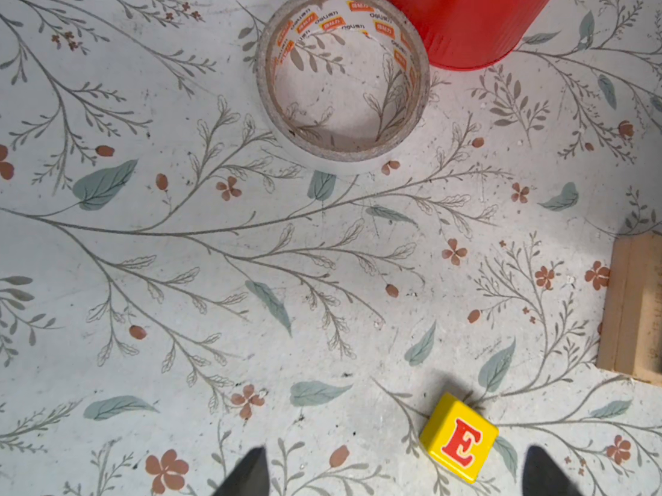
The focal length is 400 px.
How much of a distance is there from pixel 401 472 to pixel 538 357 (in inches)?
3.87

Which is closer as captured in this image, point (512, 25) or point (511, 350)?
point (512, 25)

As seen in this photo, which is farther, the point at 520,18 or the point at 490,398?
the point at 490,398

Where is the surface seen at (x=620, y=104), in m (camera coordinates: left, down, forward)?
(-0.191, -0.089, 0.240)

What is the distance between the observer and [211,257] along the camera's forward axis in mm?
224

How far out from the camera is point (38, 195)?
0.738 ft

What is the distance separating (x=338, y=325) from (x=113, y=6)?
20.1 centimetres

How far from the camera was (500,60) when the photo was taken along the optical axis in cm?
23.8

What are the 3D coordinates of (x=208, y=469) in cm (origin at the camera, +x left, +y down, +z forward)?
(5.8, 10.2, 21.4)

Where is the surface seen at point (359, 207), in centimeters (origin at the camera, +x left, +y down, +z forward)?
(-1.8, -2.1, 22.9)

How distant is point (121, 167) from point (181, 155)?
0.096 feet

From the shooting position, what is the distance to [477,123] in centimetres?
23.6

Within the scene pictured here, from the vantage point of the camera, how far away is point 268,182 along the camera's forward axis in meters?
0.229

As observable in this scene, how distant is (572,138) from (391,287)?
0.482 ft

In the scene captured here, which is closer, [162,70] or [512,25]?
[512,25]

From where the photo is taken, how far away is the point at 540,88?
0.239 meters

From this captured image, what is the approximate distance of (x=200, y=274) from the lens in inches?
8.78

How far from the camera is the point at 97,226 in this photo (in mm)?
224

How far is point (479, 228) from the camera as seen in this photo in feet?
0.753

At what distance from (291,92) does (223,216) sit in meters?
0.075

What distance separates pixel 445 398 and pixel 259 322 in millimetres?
105
